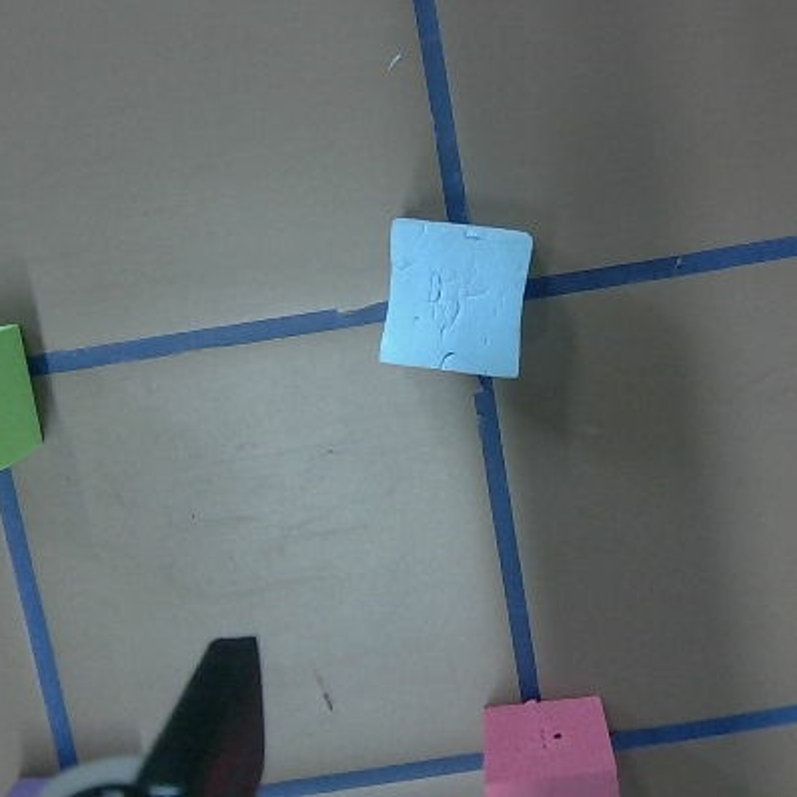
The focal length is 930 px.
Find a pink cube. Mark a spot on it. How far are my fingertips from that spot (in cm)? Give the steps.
Where the fingertips would meet: at (537, 653), depth ~ 16.0 cm
Pink cube: at (547, 747), depth ~ 44.2 cm
Ahead = object depth - fingertip depth = 44.2 - 16.0 = 28.2 cm
Right of the fingertips ~ 2.6 cm
Down from the fingertips ~ 14.6 cm
Straight-line distance = sqrt(ahead**2 + right**2 + down**2) = sqrt(28.2**2 + 2.6**2 + 14.6**2) = 31.9 cm
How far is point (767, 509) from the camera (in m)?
0.460
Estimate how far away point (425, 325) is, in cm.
39.1
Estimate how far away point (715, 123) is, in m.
0.434
